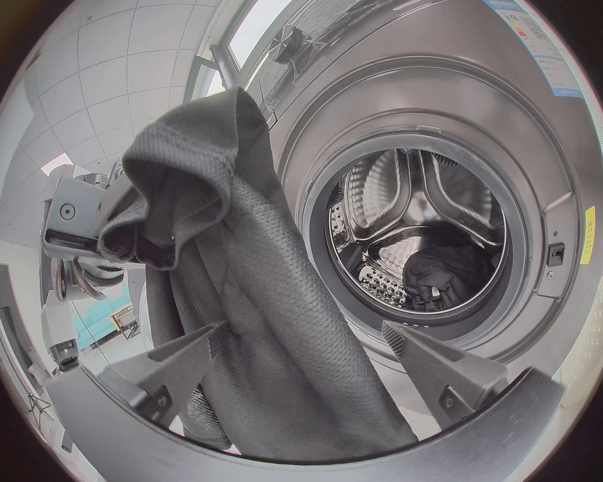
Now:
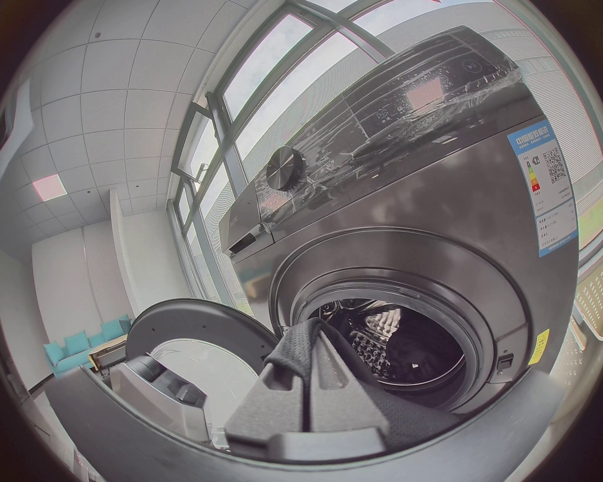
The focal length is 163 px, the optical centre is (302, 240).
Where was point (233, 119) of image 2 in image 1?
[240, 66]
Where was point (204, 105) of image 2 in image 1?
[210, 58]
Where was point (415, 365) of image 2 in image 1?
[435, 293]
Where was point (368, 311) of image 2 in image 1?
[382, 241]
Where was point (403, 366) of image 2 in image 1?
[423, 293]
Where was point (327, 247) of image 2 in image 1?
[331, 102]
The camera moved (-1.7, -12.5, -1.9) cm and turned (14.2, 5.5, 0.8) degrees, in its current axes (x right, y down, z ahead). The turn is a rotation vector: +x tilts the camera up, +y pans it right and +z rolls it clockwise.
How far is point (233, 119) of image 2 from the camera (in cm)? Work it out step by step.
Same point in image 1: (240, 66)
Lens distortion: too large to triangulate
Depth by eye ≈ 145.5 cm
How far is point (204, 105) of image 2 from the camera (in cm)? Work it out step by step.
Same point in image 1: (210, 58)
Lens distortion: too large to triangulate
Depth by eye ≈ 149.7 cm
